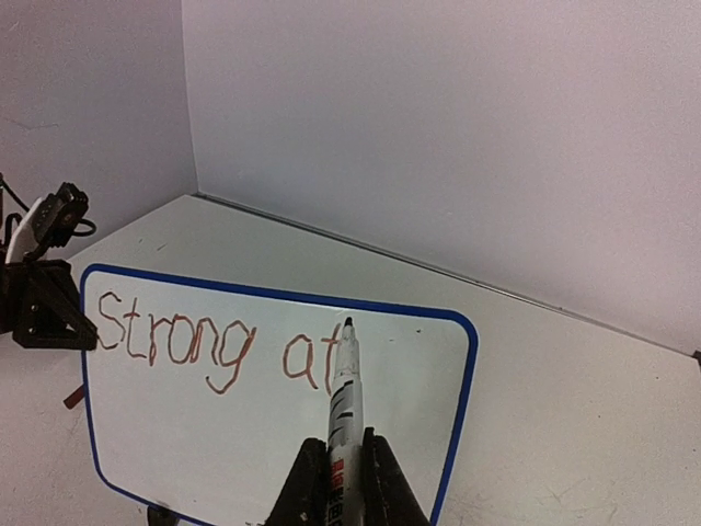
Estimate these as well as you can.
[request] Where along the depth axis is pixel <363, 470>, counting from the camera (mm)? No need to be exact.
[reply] From where the picture was taken, pixel <363, 470> is about 82 mm away.
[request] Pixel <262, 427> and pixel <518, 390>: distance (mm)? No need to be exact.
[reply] A straight line from pixel <262, 427> to pixel <518, 390> would be 321 mm long.
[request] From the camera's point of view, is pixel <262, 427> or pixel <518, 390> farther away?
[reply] Of the pair pixel <518, 390> and pixel <262, 427>, the one farther out is pixel <518, 390>.
